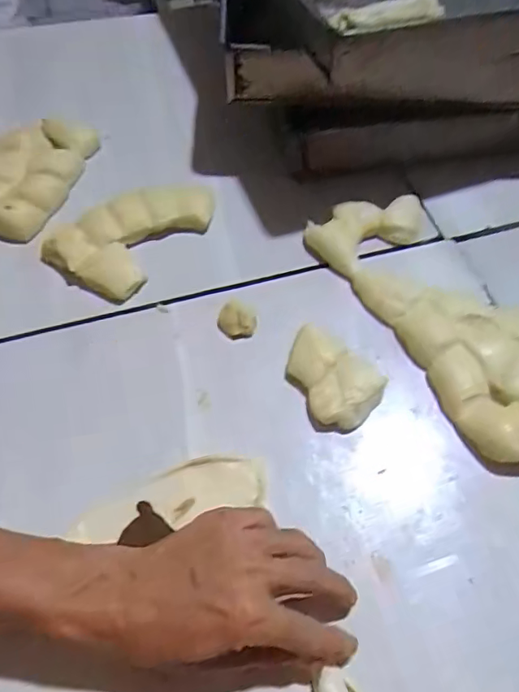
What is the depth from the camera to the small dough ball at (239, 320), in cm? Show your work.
Edges: (217, 320), (257, 320)
Real size across the view ≈ 3.4 cm
Size in pixels = 257 - 217 = 40 px
Focal length ≈ 520 px
Distance = focal length * real size / size in pixels = 520 * 3.4 / 40 = 44.2 cm
